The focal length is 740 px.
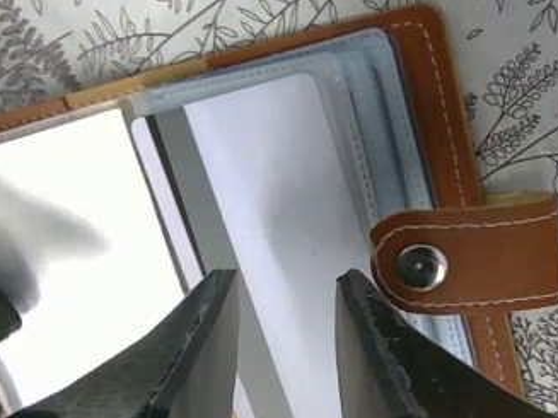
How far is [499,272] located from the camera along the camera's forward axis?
137 millimetres

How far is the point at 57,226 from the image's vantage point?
196 millimetres

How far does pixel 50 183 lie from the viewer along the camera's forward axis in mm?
192

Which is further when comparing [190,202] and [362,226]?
[190,202]

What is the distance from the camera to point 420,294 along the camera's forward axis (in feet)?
0.456

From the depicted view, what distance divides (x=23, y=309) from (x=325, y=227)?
9.7 cm

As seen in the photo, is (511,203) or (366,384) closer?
(366,384)

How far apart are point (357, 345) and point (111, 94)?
0.347 ft

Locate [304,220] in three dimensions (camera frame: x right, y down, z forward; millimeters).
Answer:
(6, 3, 165)

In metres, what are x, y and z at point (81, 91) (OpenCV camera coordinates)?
(-0.050, -0.030, 0.186)

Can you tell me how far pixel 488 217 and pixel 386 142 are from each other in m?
0.028

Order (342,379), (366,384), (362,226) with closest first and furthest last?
1. (366,384)
2. (342,379)
3. (362,226)

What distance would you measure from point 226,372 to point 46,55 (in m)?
0.120

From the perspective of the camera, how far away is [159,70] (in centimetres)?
18.2

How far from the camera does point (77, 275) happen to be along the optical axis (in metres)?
0.201

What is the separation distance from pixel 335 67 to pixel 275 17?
0.069 ft

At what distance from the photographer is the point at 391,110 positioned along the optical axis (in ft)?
0.494

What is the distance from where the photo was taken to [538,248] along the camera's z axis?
0.444ft

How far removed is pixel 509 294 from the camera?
5.43 inches

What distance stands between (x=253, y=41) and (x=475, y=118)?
5.4 centimetres

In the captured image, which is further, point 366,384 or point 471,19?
point 471,19

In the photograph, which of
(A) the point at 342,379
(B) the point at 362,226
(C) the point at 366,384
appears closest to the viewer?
(C) the point at 366,384

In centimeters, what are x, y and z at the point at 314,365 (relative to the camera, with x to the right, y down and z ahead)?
(0.9, 3.8, 17.9)
